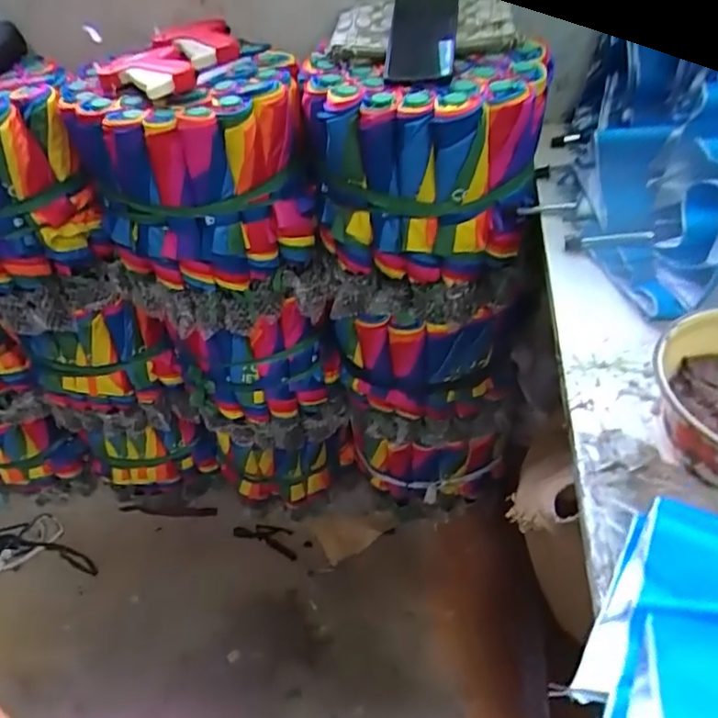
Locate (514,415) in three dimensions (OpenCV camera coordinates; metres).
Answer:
(0.294, 0.107, 1.097)

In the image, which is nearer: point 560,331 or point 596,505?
point 596,505

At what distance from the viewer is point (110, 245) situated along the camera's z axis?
0.848m

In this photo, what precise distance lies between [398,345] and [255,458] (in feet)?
1.363

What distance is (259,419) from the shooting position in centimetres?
100.3

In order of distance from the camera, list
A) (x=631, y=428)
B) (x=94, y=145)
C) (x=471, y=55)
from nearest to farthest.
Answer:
(x=631, y=428)
(x=471, y=55)
(x=94, y=145)

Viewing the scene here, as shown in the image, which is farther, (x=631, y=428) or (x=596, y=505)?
(x=631, y=428)

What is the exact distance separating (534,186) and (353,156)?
0.236m

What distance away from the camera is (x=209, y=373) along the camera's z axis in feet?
3.078

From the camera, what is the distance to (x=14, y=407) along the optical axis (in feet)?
3.753

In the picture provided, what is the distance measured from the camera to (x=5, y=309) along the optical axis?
2.810ft

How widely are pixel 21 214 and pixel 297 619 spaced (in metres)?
0.863

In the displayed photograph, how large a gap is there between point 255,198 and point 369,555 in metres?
0.807

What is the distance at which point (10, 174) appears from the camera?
29.34 inches

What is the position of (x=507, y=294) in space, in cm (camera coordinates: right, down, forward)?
(20.8, -9.1, 81.5)

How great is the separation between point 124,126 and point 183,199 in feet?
0.346

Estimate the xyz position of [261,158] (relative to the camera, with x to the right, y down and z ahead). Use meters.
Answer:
(-0.119, -0.244, 0.706)

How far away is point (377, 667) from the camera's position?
1075mm

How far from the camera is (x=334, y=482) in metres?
1.240

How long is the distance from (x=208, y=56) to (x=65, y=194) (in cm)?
27.9

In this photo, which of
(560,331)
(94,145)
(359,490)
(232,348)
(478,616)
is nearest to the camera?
(560,331)

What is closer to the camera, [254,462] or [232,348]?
[232,348]

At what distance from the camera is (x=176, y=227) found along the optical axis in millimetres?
730
